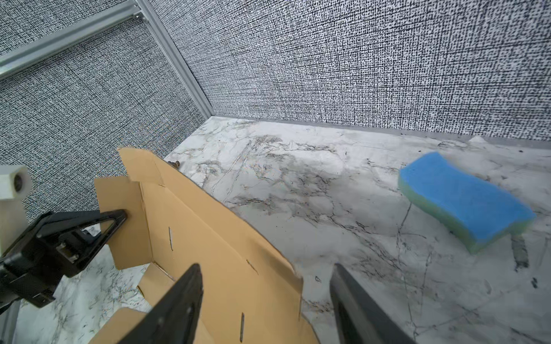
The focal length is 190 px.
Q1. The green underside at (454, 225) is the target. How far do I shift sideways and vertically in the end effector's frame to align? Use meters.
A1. Right by 0.212 m, down by 0.066 m.

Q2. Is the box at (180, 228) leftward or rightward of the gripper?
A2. Left.

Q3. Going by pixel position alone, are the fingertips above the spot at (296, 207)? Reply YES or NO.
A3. NO.

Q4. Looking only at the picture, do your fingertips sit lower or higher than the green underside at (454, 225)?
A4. Lower.

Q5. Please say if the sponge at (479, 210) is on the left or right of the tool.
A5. Right.

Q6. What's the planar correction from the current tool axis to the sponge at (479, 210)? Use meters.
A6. Right by 0.226 m, down by 0.045 m.

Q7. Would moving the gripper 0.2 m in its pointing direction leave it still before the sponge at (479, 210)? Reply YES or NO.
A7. NO.

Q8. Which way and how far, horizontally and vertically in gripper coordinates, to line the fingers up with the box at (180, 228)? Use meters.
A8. Left by 0.095 m, down by 0.070 m.

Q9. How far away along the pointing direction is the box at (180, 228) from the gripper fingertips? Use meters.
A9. 0.103 m.

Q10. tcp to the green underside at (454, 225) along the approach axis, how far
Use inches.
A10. 4.0 in.

